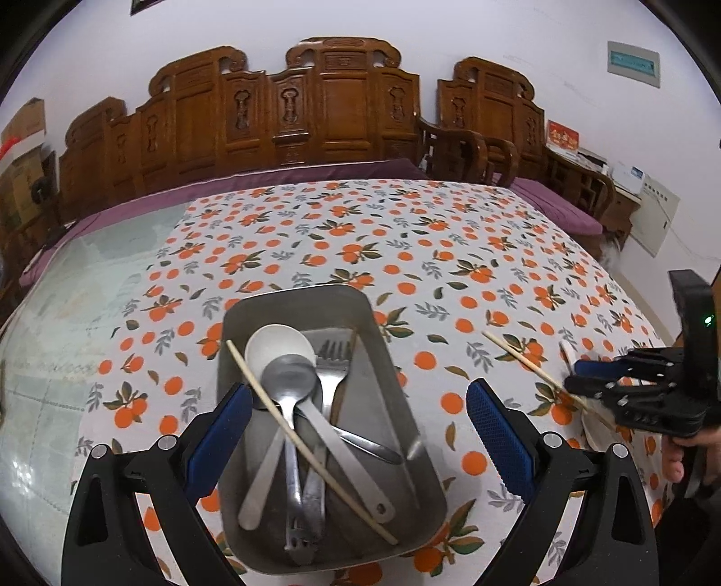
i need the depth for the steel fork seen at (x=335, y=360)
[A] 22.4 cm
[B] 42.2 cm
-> A
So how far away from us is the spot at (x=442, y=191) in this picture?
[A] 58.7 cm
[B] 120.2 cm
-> A
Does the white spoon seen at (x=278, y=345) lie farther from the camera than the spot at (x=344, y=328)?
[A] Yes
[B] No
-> B
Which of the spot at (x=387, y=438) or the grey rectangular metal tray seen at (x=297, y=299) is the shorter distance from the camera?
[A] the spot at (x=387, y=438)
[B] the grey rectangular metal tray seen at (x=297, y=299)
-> A
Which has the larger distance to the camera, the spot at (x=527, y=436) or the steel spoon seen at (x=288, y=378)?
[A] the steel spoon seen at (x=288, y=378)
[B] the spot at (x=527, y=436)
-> A
